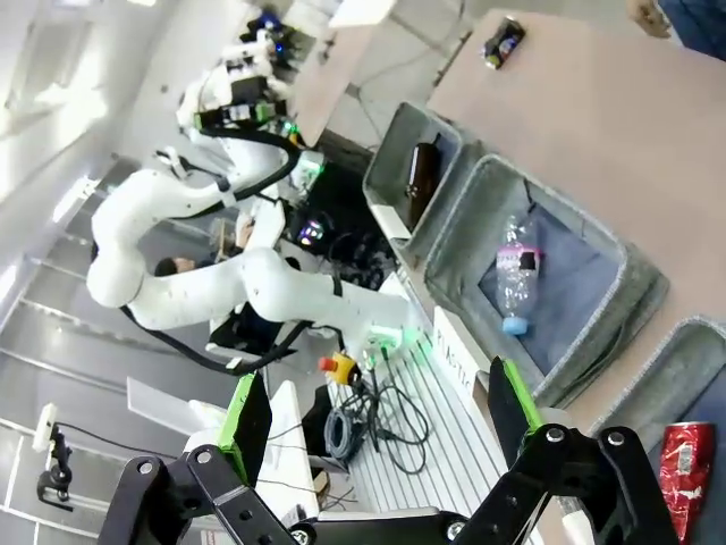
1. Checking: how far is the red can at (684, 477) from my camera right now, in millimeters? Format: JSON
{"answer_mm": 251}
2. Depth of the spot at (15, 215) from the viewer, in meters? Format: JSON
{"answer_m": 2.903}
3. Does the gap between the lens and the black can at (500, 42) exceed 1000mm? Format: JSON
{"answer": false}
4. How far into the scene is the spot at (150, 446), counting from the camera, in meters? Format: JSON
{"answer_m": 3.334}
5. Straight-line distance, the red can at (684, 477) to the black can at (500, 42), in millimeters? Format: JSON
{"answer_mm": 797}
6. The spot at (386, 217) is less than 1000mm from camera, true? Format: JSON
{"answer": true}
